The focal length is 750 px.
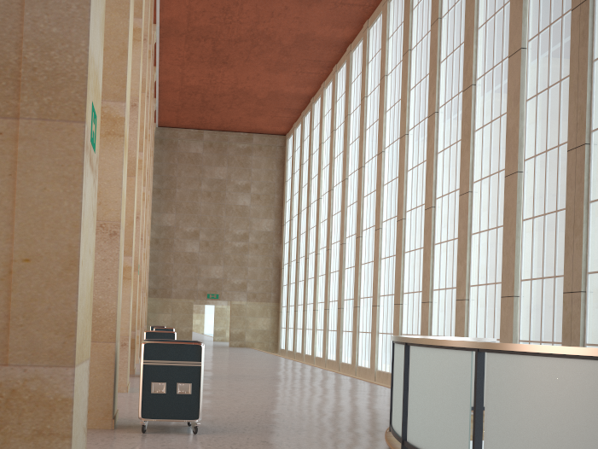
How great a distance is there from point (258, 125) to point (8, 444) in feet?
179

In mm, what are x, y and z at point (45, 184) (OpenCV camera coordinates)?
(-2126, -336, 6278)

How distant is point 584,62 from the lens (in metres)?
19.1

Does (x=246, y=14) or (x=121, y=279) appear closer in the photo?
(x=121, y=279)

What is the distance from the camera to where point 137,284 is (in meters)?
25.7

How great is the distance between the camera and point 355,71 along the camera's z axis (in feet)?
137

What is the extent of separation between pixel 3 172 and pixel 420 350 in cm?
662

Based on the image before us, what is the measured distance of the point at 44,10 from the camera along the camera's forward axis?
6.46 m

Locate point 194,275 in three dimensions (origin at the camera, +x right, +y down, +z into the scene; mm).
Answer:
(-8315, 4037, 59885)

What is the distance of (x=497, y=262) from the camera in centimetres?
2302

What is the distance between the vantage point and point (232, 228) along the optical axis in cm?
6095

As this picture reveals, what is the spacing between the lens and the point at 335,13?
3874 cm

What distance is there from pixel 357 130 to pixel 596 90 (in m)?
22.3

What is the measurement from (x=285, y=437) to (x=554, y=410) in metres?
5.53

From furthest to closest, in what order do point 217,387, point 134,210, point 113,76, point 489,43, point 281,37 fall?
point 281,37
point 489,43
point 217,387
point 134,210
point 113,76

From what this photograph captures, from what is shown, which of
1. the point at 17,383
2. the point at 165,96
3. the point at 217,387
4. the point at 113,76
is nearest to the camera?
the point at 17,383

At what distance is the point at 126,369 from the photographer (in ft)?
61.9

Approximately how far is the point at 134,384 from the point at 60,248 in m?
15.9

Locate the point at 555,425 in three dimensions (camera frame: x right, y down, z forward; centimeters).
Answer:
(268, 210, 791)

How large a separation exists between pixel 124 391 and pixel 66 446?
13.2m

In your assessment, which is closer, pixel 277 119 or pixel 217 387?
pixel 217 387

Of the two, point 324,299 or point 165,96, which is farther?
point 165,96

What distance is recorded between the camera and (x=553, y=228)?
20059mm
